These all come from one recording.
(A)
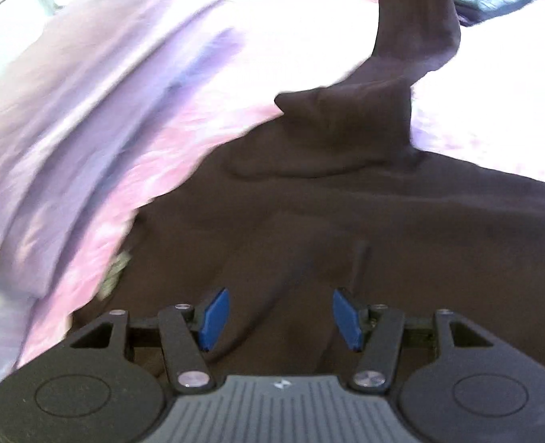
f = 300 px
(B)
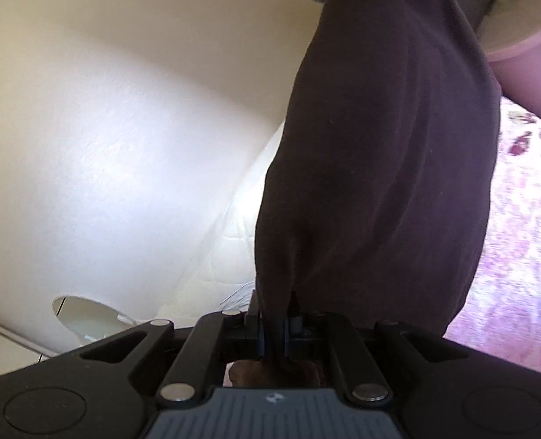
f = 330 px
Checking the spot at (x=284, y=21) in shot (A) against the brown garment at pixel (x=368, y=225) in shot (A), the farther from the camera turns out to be the spot at (x=284, y=21) in shot (A).
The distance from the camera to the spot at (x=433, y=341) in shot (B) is 80 millimeters.
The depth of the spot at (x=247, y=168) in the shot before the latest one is 314 millimeters.
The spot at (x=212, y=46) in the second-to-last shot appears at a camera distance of 601 millimeters.
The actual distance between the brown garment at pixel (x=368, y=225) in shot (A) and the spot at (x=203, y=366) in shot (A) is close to 183 millimeters.
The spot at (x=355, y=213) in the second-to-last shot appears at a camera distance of 235 millimeters.
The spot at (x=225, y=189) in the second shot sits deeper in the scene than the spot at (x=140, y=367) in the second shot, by 946 millimeters.
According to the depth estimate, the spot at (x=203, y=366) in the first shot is 70 millimeters from the camera.
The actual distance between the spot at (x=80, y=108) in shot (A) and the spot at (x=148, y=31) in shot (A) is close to 185 millimeters.
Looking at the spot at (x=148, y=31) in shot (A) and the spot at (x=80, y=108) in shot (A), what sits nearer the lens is the spot at (x=80, y=108) in shot (A).
